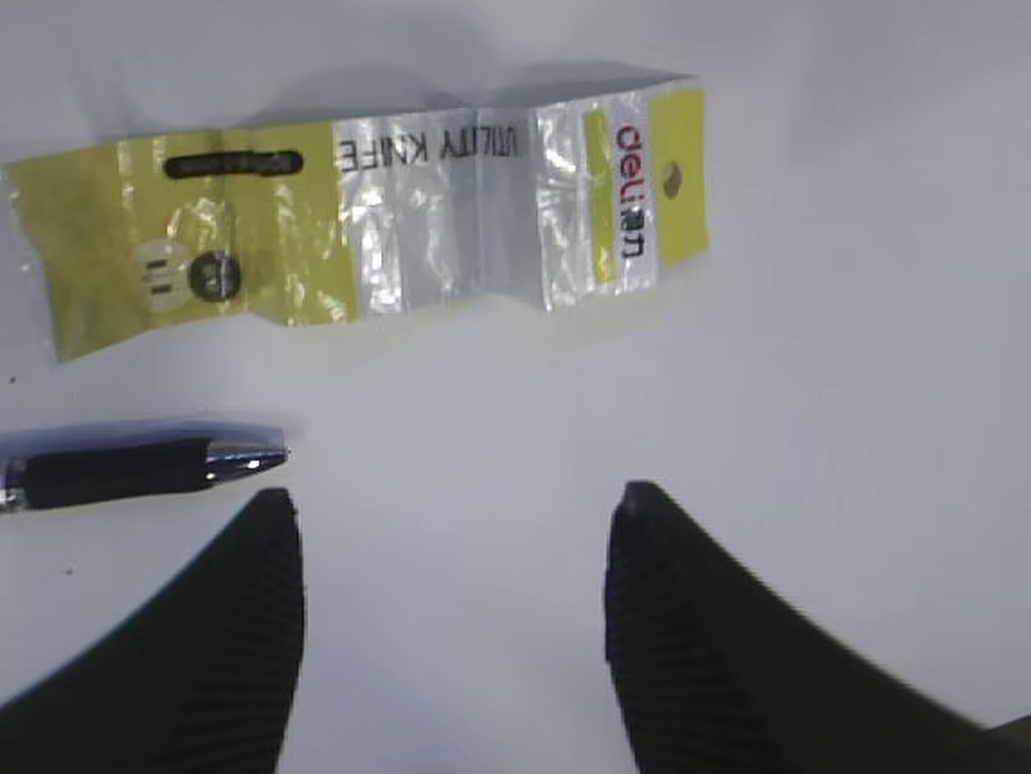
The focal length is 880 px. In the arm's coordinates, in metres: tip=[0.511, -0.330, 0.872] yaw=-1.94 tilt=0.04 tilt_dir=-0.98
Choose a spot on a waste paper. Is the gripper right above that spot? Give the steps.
Waste paper: at (364, 215)
Going straight down, the gripper lands at: (434, 309)
Offset right in the image ≈ -0.014 m
Offset up in the image ≈ 0.025 m
Image right, in the arm's axes = (cos(yaw), sin(yaw)) = (cos(-1.94), sin(-1.94)) = (-0.361, -0.933)
Image up, in the arm's axes = (-sin(yaw), cos(yaw)) = (0.933, -0.361)
Move = offset right × image right + offset up × image up = -0.014 × (-0.361, -0.933) + 0.025 × (0.933, -0.361) = (0.028, 0.004) m
Goal = tip + move = (0.511, -0.330) + (0.028, 0.004) = (0.539, -0.326) m
Distance to move = √(0.028² + 0.004²) = 0.028 m
Lined up (within 0.02 m)? 0.028 ≥ 0.02, so no
